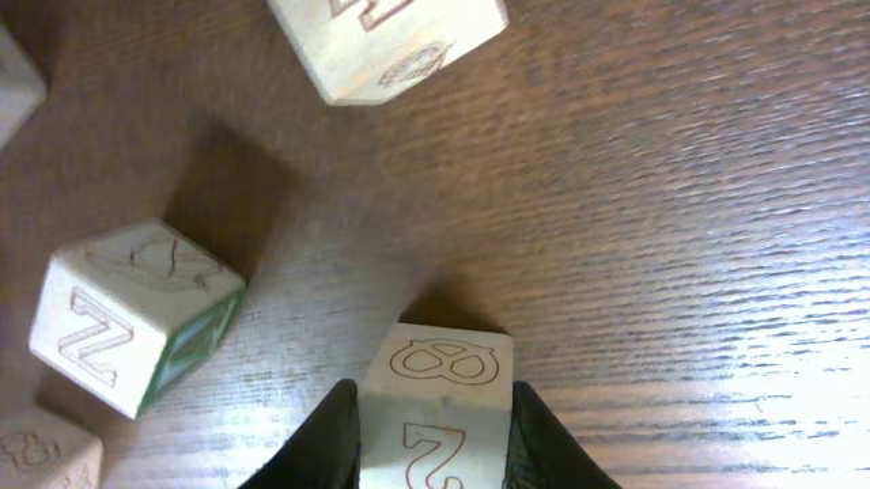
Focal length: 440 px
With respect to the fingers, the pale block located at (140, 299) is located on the left.
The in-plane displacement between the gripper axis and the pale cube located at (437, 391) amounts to 0.1 centimeters right and 1.1 centimeters up.
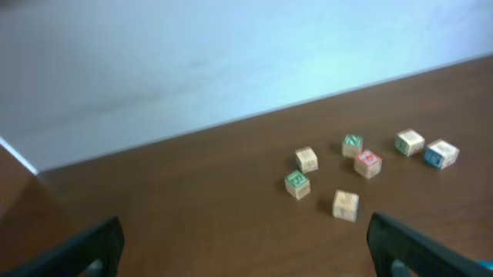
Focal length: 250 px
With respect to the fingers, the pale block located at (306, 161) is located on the right.
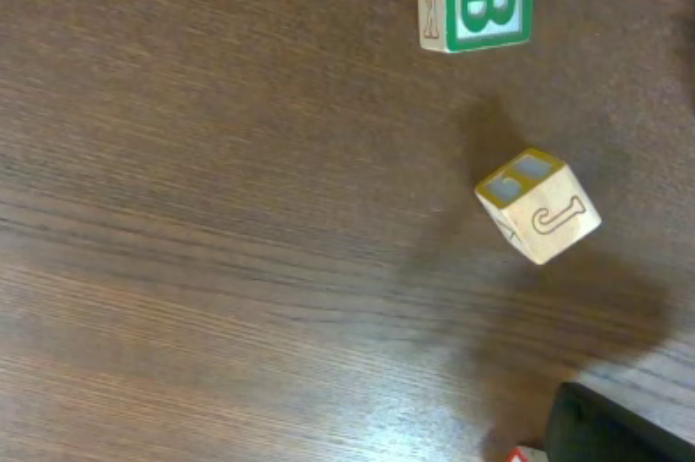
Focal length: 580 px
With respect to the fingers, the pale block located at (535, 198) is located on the right.
